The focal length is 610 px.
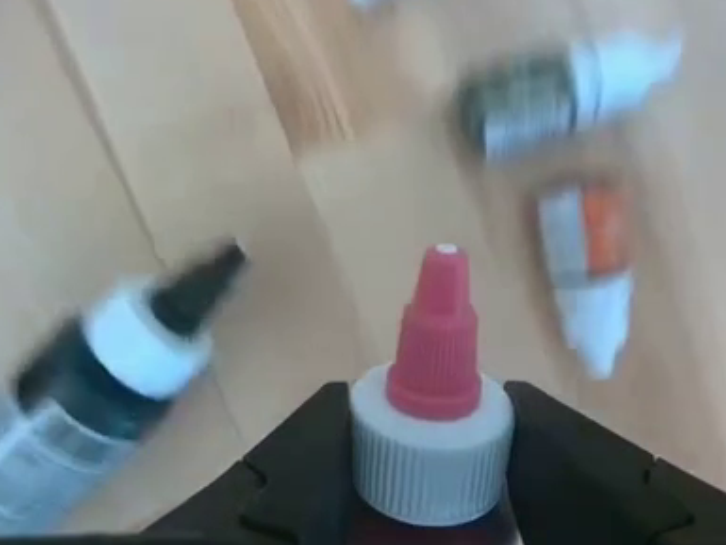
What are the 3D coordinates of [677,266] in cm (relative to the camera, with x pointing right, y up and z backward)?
(8.1, 0.1, -15.6)

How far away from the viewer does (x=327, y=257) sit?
0.162 m

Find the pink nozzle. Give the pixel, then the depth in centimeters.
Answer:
[434, 342], 8.7 centimeters

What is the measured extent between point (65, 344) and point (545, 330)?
119 millimetres

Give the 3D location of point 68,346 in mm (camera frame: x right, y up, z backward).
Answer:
(-68, -17, -140)

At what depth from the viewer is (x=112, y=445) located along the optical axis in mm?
143

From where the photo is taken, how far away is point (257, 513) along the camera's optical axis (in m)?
0.061

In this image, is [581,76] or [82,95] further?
[82,95]

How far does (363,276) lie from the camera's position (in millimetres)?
162

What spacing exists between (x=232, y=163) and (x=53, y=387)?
0.069 metres

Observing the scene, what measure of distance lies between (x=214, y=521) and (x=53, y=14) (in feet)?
0.489

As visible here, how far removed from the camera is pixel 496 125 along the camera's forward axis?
0.138m

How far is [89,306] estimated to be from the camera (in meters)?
0.170

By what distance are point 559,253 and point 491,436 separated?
7.1 centimetres

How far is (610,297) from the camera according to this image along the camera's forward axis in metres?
0.142

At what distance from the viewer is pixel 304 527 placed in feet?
0.204

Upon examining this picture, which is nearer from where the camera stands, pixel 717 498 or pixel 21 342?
pixel 717 498

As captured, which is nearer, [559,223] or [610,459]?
[610,459]
